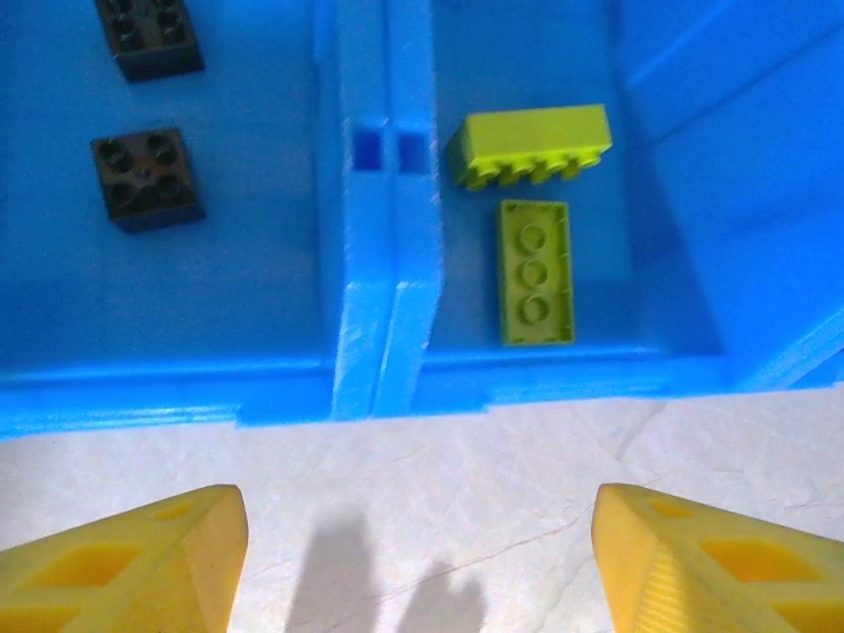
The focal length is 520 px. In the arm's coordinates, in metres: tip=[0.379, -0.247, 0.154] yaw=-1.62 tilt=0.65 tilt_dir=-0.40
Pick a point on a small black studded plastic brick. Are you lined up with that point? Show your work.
Small black studded plastic brick: pixel (141, 168)
Going straight down, the gripper lands at: (337, 446)
Error right in the image ≈ -0.078 m
Error up in the image ≈ 0.105 m
Image right, in the arm's axes = (cos(yaw), sin(yaw)) = (cos(-1.62), sin(-1.62)) = (-0.049, -0.999)
Image up, in the arm's axes = (-sin(yaw), cos(yaw)) = (0.999, -0.049)
Move = error right × image right + error up × image up = -0.078 × (-0.049, -0.999) + 0.105 × (0.999, -0.049) = (0.109, 0.073) m
Target = tip + move = (0.379, -0.247) + (0.109, 0.073) = (0.488, -0.174) m
Length of the move = √(0.109² + 0.073²) = 0.131 m
Lined up (within 0.02 m)? 0.131 ≥ 0.02, so no
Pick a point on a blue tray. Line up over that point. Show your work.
Blue tray: pixel (292, 249)
Going straight down, the gripper lands at: (337, 446)
Error right in the image ≈ -0.022 m
Error up in the image ≈ 0.082 m
Image right, in the arm's axes = (cos(yaw), sin(yaw)) = (cos(-1.62), sin(-1.62)) = (-0.049, -0.999)
Image up, in the arm's axes = (-sin(yaw), cos(yaw)) = (0.999, -0.049)
Move = error right × image right + error up × image up = -0.022 × (-0.049, -0.999) + 0.082 × (0.999, -0.049) = (0.083, 0.018) m
Target = tip + move = (0.379, -0.247) + (0.083, 0.018) = (0.462, -0.229) m
Length of the move = √(0.083² + 0.018²) = 0.085 m
Lined up already (within 0.02 m)? 0.085 ≥ 0.02, so no
